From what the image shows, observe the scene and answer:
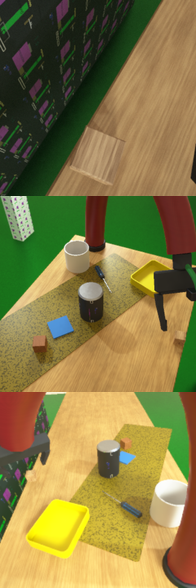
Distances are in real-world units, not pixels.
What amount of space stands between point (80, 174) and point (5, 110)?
38.7 cm

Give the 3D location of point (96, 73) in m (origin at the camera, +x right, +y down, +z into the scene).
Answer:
(-0.009, -0.141, 1.151)

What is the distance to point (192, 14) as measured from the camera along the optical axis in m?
0.231

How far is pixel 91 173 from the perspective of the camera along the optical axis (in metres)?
0.125

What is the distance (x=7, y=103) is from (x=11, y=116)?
66 millimetres

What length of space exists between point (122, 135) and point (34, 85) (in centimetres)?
44.0

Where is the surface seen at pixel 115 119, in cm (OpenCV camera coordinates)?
(1.5, 1.8, 17.2)

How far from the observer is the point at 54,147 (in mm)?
959

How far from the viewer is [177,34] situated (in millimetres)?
217

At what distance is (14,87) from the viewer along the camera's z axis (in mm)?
458

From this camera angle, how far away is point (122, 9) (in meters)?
1.129

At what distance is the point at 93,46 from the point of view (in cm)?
95.4

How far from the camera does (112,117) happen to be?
0.565 feet

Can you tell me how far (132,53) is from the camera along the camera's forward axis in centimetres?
20.1

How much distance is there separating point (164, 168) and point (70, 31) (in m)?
0.529

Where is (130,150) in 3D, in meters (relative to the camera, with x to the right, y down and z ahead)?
(0.026, 0.042, 0.163)
